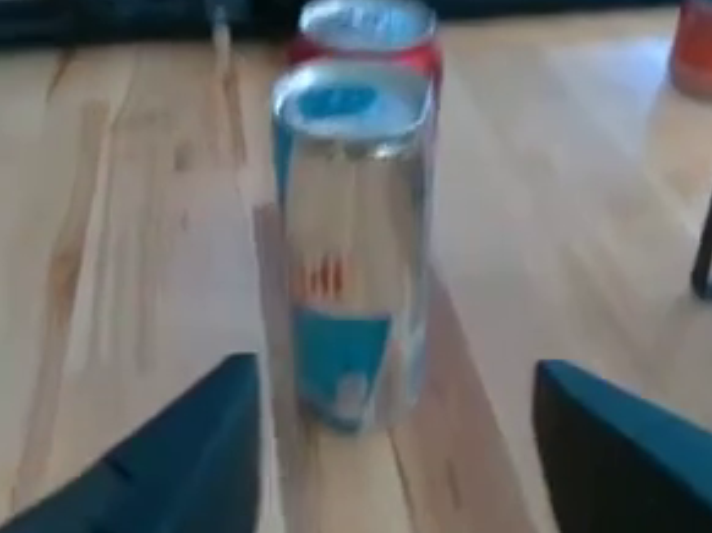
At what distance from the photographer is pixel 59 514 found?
2.45 inches

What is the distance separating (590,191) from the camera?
44.5cm

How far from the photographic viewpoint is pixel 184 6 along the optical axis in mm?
602

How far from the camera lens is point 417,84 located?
26.1cm

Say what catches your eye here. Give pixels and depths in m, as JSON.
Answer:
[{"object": "slim can", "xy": [351, 253], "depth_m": 0.259}]

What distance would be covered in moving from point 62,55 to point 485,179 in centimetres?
33.8

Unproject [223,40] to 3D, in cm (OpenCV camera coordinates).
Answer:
(-9.8, -16.7, 58.1)

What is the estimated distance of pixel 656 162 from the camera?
1.541ft

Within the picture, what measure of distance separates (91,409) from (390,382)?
12.5 cm

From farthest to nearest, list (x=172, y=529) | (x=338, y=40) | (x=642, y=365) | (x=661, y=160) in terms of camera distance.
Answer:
(x=661, y=160) → (x=642, y=365) → (x=338, y=40) → (x=172, y=529)

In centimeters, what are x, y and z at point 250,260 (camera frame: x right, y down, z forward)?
(-5.3, -0.3, 39.9)

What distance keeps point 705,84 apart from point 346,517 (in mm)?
387

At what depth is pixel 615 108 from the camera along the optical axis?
52.0cm

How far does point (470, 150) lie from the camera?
0.48m

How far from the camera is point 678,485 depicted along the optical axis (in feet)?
0.23

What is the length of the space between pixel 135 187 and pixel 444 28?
11.57 inches

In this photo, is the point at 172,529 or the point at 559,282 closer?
the point at 172,529

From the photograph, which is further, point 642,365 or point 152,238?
point 152,238
